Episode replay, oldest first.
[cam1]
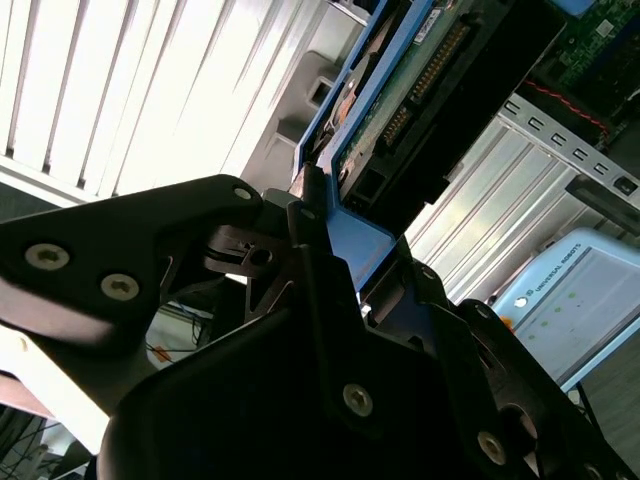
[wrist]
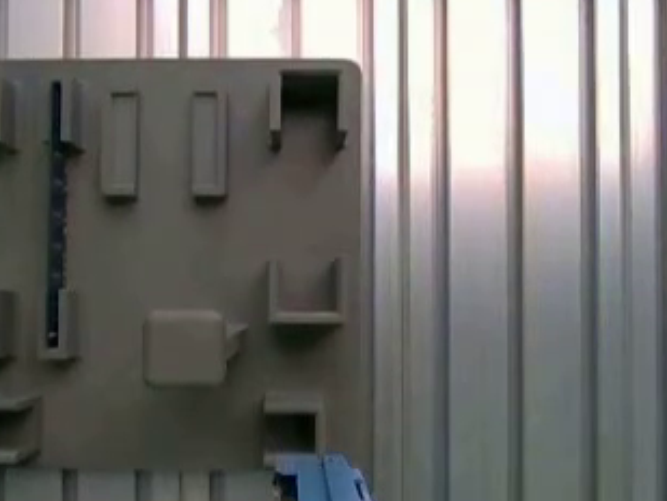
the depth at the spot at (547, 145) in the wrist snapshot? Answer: Around 18.5 inches.
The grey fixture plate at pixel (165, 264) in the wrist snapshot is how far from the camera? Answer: Around 17.5 inches.
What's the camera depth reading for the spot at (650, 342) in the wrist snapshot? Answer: Around 18.2 inches.
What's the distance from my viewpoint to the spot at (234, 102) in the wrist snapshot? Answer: Around 17.8 inches.
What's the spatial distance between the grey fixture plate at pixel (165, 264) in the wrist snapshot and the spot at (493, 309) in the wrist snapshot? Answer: Around 6.9 inches.
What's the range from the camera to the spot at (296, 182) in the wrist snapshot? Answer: Around 17.8 inches.
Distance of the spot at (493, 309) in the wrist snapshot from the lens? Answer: Around 18.1 inches.
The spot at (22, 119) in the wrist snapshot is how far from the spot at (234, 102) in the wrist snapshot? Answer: Around 4.4 inches.
